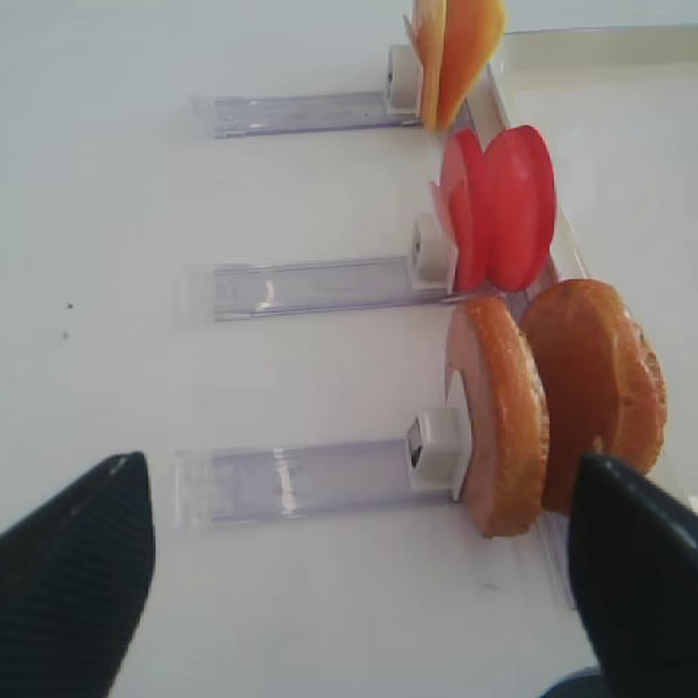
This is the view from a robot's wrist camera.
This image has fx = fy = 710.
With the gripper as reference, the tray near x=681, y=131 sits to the right.
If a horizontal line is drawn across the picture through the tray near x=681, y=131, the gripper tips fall below it.
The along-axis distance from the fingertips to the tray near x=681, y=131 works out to 0.384 meters.
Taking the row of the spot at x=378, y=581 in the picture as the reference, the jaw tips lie above it.
